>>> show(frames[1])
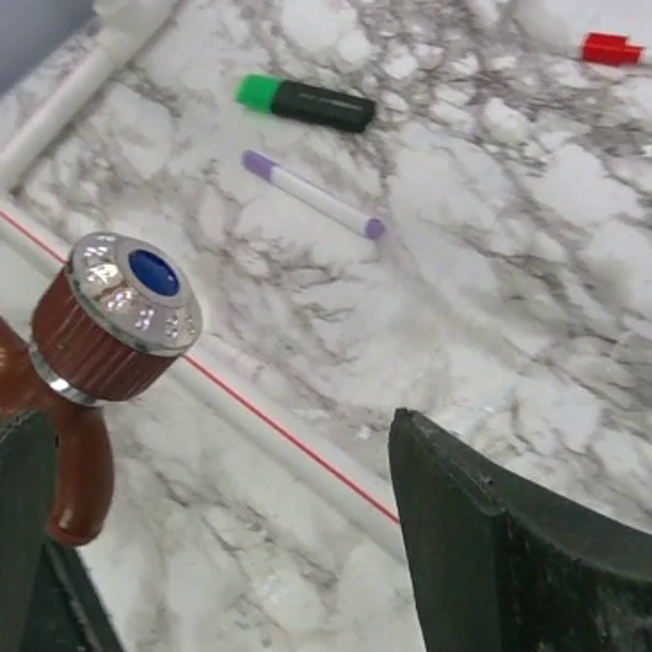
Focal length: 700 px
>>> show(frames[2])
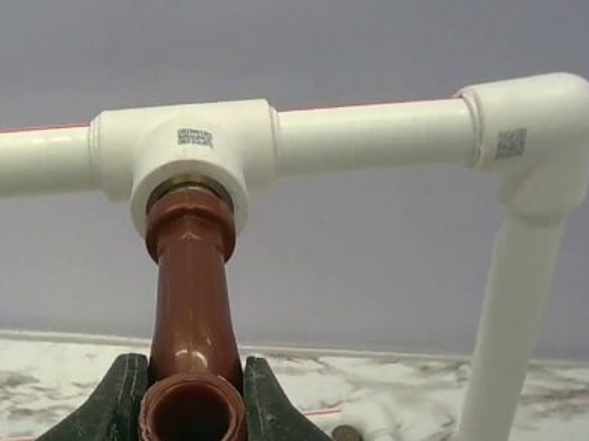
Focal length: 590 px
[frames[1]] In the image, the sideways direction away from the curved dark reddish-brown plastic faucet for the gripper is right.
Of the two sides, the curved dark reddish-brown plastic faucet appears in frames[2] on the left.
